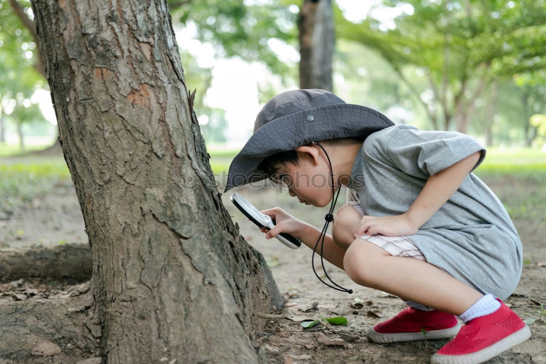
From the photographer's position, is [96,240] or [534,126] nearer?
[96,240]

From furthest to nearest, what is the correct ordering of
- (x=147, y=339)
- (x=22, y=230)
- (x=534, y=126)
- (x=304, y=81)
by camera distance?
(x=534, y=126) → (x=304, y=81) → (x=22, y=230) → (x=147, y=339)

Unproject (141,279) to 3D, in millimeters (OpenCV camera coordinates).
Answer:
(-491, 363, 1772)

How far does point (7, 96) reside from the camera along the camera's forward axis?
1280 inches

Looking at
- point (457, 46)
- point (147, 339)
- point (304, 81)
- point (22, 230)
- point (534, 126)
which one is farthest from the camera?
point (534, 126)

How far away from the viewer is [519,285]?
2.81 m

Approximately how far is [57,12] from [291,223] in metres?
1.38

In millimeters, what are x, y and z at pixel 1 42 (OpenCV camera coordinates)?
(-9686, -4965, 16922)

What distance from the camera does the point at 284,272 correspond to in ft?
11.7

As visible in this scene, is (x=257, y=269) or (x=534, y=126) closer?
(x=257, y=269)

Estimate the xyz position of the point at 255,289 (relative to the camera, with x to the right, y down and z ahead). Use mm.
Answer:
(-81, 494, 2170)

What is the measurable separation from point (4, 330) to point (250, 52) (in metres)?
22.8

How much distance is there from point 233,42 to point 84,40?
17.6m

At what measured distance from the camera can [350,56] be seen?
36656 mm

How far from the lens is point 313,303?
2.64 m

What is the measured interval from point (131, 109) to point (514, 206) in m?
5.78

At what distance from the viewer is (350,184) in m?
2.18

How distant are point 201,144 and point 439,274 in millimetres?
1095

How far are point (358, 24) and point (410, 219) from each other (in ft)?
50.2

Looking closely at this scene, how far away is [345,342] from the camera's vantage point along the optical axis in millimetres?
2043

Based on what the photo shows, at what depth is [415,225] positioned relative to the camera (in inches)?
73.0

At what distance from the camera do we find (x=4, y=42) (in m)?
16.3

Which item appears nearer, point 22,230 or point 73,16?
point 73,16
